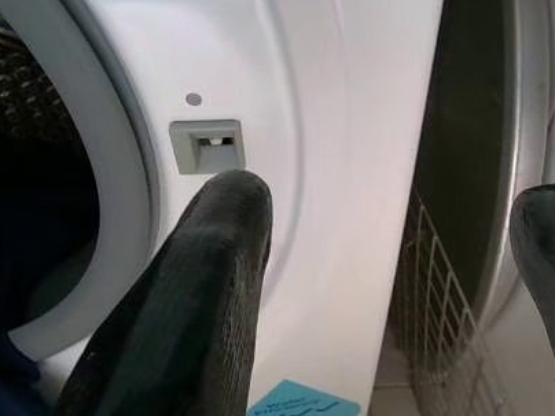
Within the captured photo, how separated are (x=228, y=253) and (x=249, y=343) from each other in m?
0.02

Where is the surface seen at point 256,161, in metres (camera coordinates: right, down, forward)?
(-0.009, -0.020, 0.230)

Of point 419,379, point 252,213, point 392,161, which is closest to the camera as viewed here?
point 252,213

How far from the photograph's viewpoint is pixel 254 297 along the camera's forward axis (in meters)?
0.09

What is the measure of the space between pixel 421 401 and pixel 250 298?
0.58 meters

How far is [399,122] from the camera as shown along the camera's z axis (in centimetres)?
21.5

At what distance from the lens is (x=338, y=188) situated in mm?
241

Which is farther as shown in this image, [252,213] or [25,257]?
[25,257]

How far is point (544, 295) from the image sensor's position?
3.40 inches

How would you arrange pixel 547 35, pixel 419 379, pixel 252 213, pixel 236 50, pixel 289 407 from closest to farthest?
pixel 252 213 < pixel 236 50 < pixel 547 35 < pixel 289 407 < pixel 419 379

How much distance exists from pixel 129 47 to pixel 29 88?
324 mm

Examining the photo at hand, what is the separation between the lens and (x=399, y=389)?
2.064ft

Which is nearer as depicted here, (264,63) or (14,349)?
(264,63)

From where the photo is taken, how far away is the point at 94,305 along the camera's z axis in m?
0.31

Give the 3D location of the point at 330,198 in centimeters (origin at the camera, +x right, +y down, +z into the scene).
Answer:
(2.3, -0.4, 24.5)

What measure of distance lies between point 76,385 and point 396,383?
61.5cm

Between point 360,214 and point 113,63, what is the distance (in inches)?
4.86

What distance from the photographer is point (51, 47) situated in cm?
19.1

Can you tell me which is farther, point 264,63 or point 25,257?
point 25,257

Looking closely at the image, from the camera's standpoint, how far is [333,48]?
0.622ft

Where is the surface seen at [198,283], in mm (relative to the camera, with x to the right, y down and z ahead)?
(-9, 9, 65)

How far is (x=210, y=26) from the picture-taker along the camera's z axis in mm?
187

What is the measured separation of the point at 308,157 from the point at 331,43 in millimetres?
53
